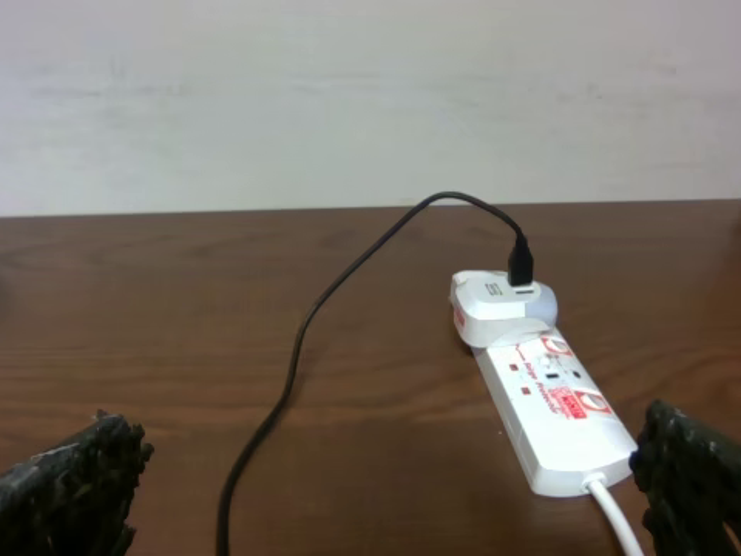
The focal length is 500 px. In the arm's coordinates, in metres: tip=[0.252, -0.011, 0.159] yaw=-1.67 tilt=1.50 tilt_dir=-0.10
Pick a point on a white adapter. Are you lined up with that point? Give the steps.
White adapter: pixel (573, 442)
Spot straight below the gripper: below the image
Offset right in the image ≈ 0.108 m
Offset up in the image ≈ 0.134 m
Image right, in the arm's axes = (cos(yaw), sin(yaw)) = (cos(-1.67), sin(-1.67)) = (-0.099, -0.995)
Image up, in the arm's axes = (-sin(yaw), cos(yaw)) = (0.995, -0.099)
Move = offset right * image right + offset up * image up = 0.108 * (-0.099, -0.995) + 0.134 * (0.995, -0.099) = (0.123, -0.121) m
Goal = tip + move = (0.252, -0.011) + (0.123, -0.121) = (0.375, -0.132) m
Distance to move = sqrt(0.123^2 + (-0.121)^2) = 0.173 m
Lined up (within 0.02 m)? 0.173 >= 0.02, so no
